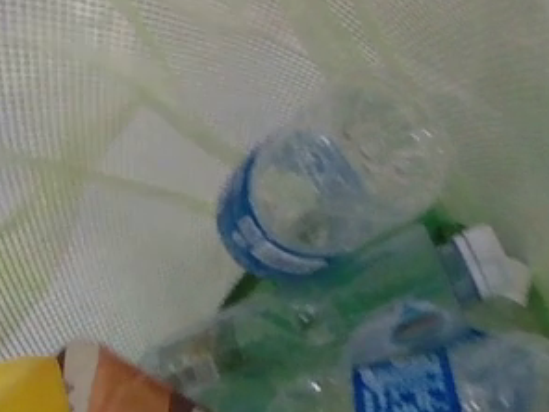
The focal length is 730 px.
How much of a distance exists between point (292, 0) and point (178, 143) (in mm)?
105

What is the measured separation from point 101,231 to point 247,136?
0.080 metres

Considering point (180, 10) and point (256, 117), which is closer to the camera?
point (180, 10)

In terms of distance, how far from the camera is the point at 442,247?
0.352 metres

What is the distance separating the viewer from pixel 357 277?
0.345 meters

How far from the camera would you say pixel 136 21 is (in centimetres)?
27.1

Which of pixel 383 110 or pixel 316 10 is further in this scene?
pixel 383 110

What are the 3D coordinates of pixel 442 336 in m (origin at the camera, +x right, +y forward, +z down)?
(0.075, 0.329, 0.058)

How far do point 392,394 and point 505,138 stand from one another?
114 millimetres

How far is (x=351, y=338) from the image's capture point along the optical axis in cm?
34.3

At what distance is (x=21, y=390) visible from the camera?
3.45 inches

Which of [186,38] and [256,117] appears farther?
[256,117]

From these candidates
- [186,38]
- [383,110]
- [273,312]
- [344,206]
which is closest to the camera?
[186,38]

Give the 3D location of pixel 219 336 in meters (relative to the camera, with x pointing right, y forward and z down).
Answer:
(-0.025, 0.353, 0.060)

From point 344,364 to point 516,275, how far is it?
0.089 m

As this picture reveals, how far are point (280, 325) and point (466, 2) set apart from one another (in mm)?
193

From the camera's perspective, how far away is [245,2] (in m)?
0.265

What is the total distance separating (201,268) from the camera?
40.5 cm

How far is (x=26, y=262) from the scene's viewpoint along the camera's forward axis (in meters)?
0.323

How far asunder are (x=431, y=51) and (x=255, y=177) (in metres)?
0.113

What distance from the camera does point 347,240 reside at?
33.3 cm

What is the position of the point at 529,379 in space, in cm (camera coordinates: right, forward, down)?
(10.5, 30.2, 7.1)

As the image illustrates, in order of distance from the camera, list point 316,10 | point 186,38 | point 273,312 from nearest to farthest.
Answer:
point 316,10, point 186,38, point 273,312
